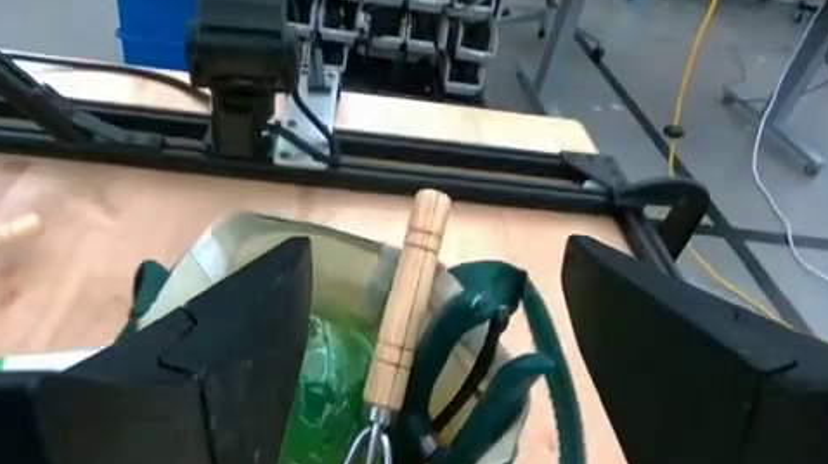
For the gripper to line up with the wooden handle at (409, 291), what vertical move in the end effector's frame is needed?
Down by 79 mm.
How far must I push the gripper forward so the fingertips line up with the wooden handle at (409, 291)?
107 mm.
